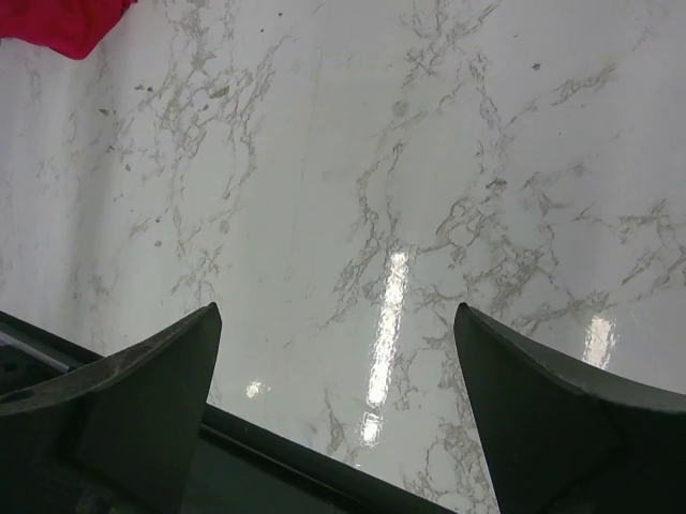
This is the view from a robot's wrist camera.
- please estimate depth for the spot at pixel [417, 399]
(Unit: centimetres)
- Close to 30.3 centimetres.
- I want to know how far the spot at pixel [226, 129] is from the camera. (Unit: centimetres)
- Its depth is about 40.4 centimetres.
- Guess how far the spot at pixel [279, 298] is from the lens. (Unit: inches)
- Close to 14.3 inches.
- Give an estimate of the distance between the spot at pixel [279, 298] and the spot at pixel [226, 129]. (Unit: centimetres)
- 17.5 centimetres or so.
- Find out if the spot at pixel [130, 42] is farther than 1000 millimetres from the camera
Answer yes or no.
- no
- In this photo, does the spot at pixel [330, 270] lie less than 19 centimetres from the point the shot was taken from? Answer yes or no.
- no
